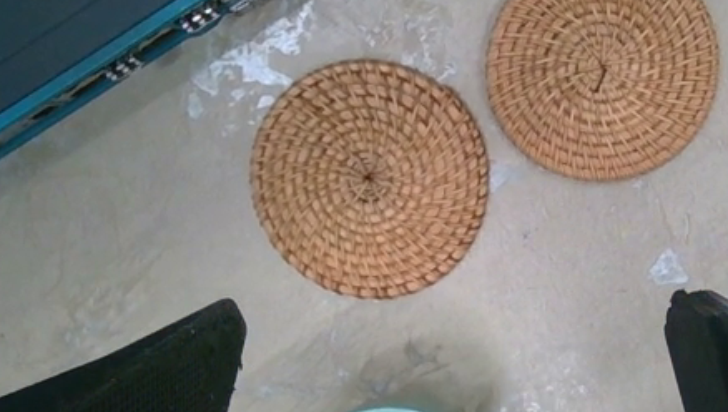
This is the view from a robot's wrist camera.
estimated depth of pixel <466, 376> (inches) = 13.2
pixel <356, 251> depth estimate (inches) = 13.0
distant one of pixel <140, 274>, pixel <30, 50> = pixel <140, 274>
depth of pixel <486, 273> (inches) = 12.7
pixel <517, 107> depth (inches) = 11.8
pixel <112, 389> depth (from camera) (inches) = 4.1
